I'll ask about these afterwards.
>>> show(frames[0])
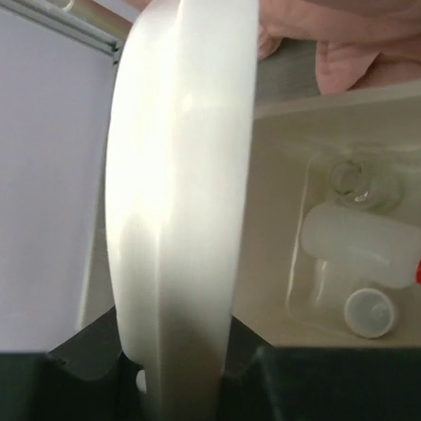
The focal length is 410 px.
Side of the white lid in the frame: right.
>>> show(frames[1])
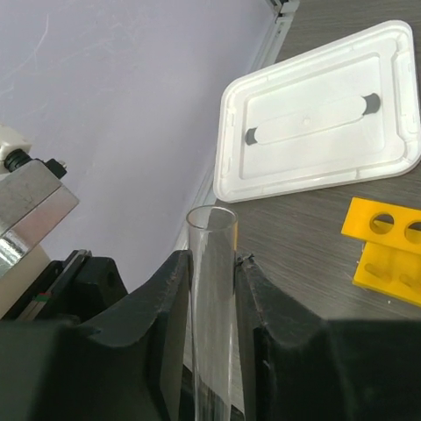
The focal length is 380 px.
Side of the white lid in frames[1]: right.
